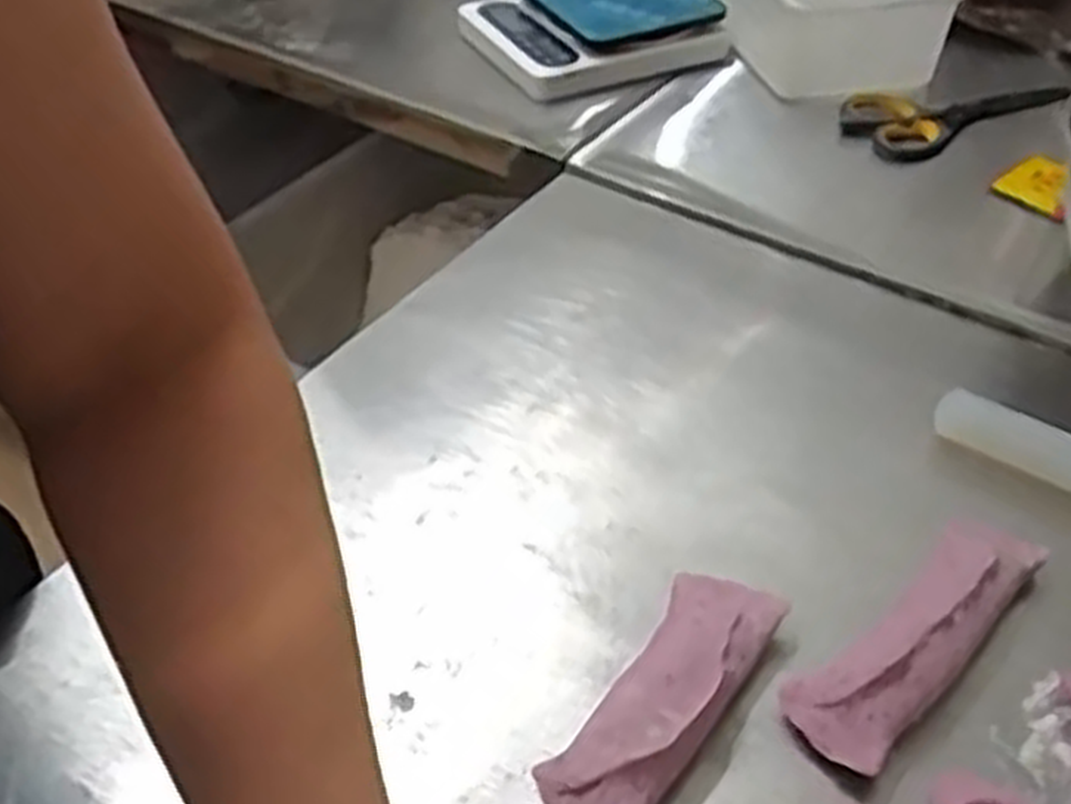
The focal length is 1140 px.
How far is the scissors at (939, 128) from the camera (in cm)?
83.4
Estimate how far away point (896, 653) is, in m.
0.48
